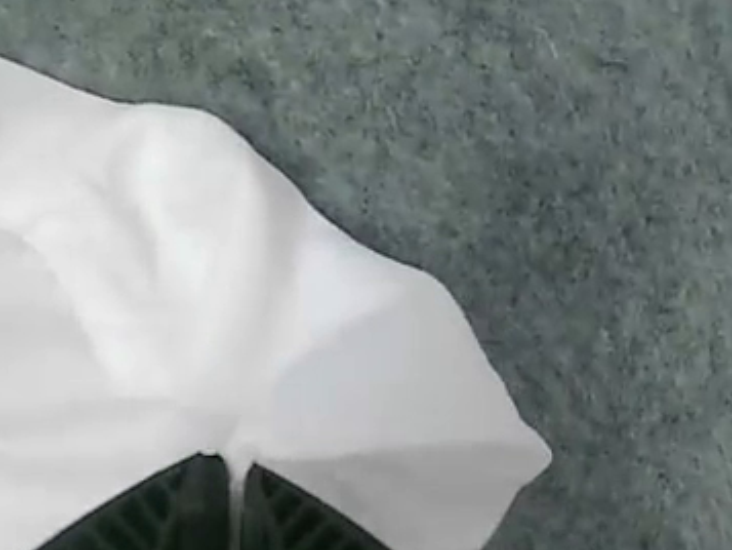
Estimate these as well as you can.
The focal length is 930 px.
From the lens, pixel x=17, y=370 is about 15.7 cm away.
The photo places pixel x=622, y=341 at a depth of 22.6 cm.
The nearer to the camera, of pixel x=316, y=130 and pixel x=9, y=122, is pixel x=9, y=122.
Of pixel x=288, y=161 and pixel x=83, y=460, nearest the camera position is pixel x=83, y=460.
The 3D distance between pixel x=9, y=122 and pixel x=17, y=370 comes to 4.4 cm.
